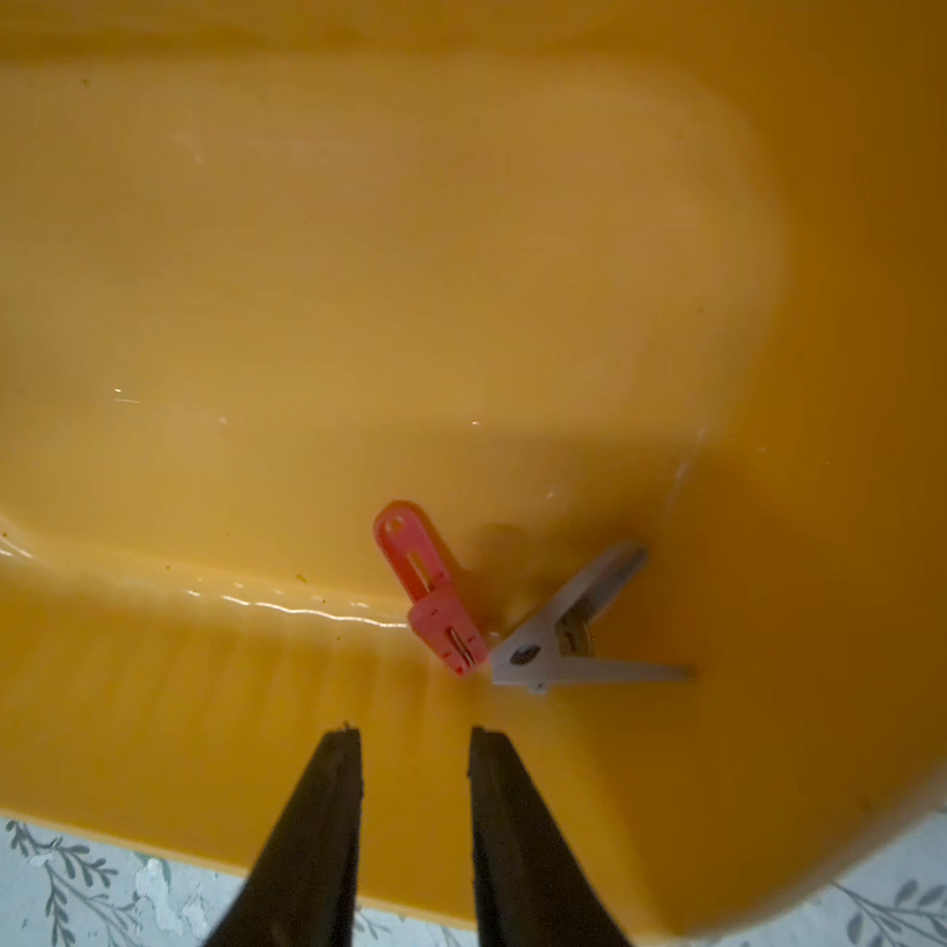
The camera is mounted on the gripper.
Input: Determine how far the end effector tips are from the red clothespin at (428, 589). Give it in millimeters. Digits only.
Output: 55
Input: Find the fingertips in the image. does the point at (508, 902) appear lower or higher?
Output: lower
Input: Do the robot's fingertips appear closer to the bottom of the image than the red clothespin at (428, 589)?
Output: yes
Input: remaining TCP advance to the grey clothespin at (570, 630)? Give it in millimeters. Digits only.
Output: 39
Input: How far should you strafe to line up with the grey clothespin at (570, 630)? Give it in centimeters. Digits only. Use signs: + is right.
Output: +3.9
